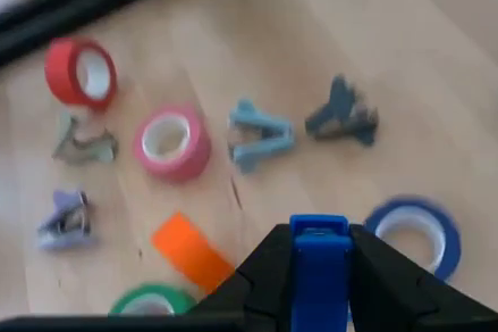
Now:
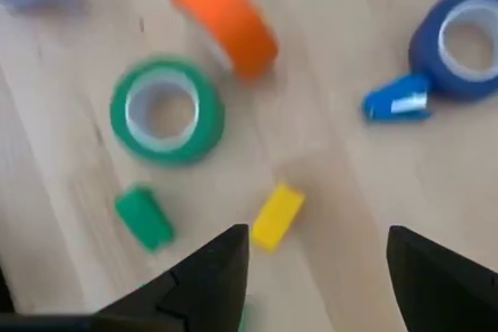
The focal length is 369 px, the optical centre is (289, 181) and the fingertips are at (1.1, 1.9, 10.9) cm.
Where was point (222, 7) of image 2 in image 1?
[187, 247]
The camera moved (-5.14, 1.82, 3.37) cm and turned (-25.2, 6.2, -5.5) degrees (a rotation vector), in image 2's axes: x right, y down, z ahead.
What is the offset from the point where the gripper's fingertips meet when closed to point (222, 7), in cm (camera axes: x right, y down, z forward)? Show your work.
In image 1: (187, 247)
Lens distortion: small
Without the rotation = (187, 247) rotated by (25.2, -6.2, 5.5) degrees = (141, 68)
Disparity in x = 141 − 222 = -81 px
Pixels from centre = 141 − 289 = -148 px
Depth = (focal length × move right − pixels from centre × move ahead) ÷ disparity = (369 × (-5.14) − (-148) × 3.37) ÷ (-81) = (-1896.66 − (-498.76)) ÷ (-81) = -1397.9 ÷ (-81) = 17.3 cm
Right of the camera = (x − centre x) × depth ÷ focal length = (222 − 289) × 17.3 ÷ 369 = -3.1 cm
Down from the camera = (y − centre y) × depth ÷ focal length = (7 − 181) × 17.3 ÷ 369 = -8.2 cm
From the fingertips = (right, down, depth) − fingertips = (-3.1, -8.2, 17.3) − (1.1, 1.9, 10.9) = (-4.2, -10.1, 6.4) cm
Between the fingers? no
